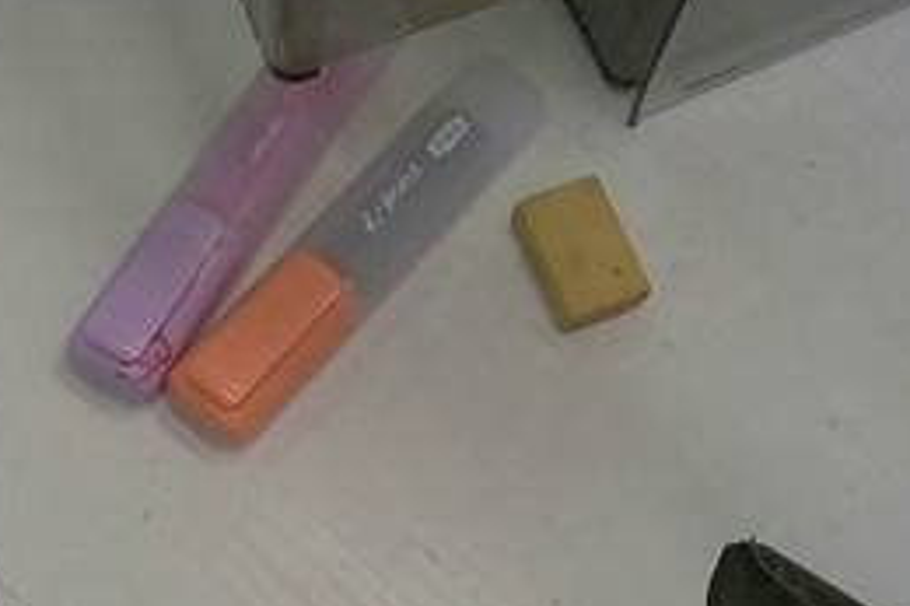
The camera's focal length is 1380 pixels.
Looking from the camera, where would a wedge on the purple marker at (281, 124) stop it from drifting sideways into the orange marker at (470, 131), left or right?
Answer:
right
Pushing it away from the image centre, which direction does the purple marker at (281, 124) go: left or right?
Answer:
left
